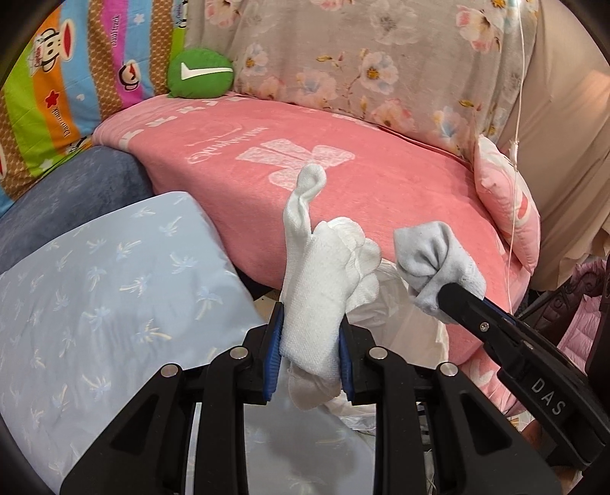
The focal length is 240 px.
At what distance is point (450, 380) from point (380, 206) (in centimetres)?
42.2

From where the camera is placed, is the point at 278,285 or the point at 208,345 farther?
the point at 278,285

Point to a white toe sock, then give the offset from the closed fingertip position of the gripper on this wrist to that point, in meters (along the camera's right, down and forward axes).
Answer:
(324, 274), offset (0.006, -0.023, -0.027)

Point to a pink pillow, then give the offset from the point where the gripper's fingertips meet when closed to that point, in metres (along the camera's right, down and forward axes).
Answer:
(506,197), offset (0.522, -0.170, 0.318)

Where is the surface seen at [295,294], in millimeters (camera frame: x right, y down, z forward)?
(-6, 20, 99)

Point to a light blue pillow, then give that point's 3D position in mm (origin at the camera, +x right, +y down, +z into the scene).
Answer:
[114,289], at (-297, 62, 259)

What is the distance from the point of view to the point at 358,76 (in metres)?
0.72

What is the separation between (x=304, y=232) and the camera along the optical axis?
0.12 m

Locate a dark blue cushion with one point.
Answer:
(69, 197)

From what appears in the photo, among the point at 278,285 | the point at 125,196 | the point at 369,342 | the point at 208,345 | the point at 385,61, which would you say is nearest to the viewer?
the point at 369,342

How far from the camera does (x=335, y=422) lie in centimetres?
21.0

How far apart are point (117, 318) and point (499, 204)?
33.11 inches

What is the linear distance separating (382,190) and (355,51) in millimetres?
635

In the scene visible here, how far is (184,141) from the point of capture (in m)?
0.51

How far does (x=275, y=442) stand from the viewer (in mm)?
185

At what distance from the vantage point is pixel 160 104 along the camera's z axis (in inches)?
29.05

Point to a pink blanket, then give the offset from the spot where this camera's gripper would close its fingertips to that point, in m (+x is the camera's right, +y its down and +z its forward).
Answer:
(381,182), offset (0.167, -0.190, 0.386)

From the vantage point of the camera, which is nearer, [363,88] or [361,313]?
[361,313]

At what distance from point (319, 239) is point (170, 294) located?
27.3 centimetres

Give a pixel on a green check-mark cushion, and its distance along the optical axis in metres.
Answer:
(199,74), 0.804 metres

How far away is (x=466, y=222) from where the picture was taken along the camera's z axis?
1.570 ft

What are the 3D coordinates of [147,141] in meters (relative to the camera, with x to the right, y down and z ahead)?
(-0.480, -0.316, 0.512)

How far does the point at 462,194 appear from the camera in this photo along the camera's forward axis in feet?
1.87
